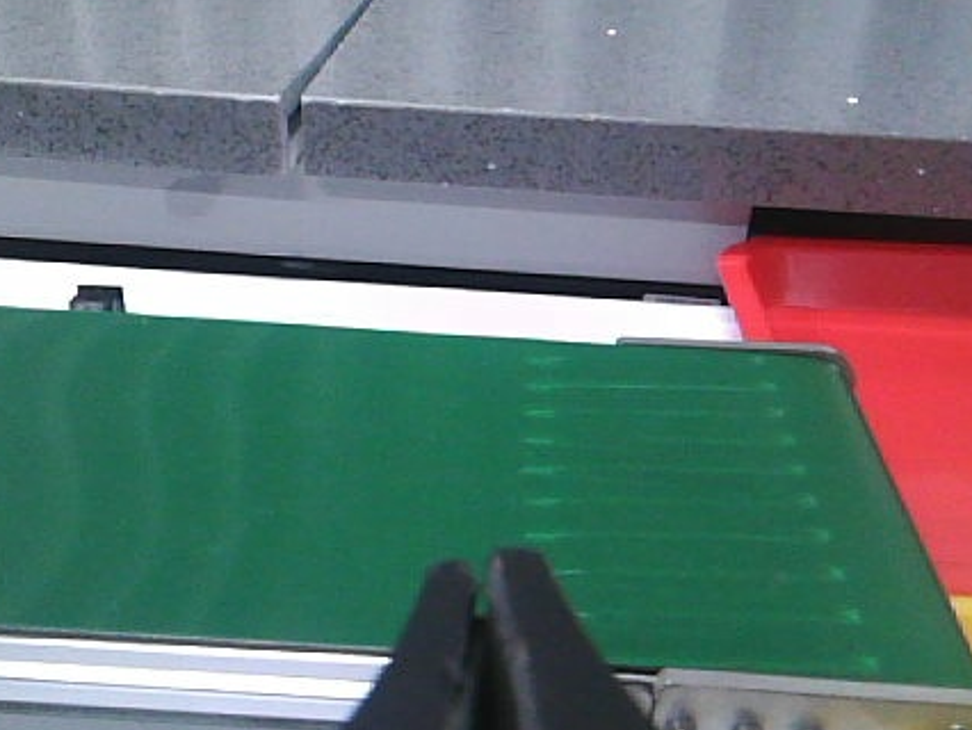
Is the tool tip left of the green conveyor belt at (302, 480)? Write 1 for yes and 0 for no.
0

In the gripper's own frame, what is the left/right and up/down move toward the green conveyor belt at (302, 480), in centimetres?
5.1cm to the left, 7.3cm down

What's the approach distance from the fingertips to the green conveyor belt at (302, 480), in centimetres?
17.5cm

